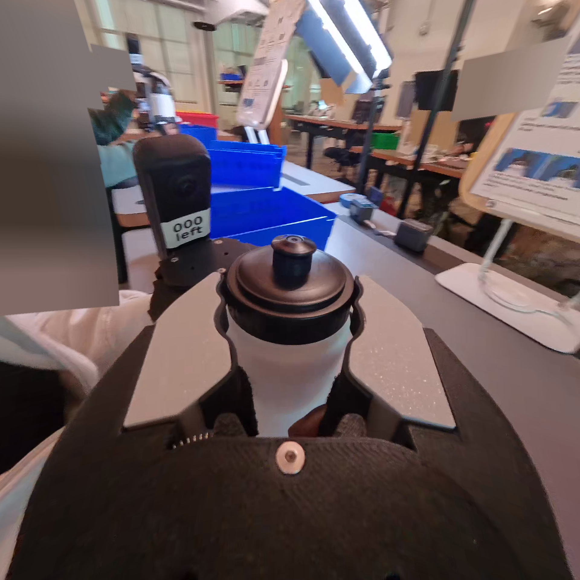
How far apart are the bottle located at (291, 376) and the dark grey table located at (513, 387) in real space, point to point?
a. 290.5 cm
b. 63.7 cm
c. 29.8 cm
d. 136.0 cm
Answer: c
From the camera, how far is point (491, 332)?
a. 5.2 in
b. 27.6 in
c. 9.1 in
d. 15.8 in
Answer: d
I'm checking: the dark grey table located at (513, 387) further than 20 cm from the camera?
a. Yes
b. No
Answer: a
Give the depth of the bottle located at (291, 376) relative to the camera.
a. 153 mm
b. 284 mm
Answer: b
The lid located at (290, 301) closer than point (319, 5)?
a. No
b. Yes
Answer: b
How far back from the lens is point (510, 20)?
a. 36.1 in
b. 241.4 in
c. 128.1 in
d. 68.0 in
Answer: c
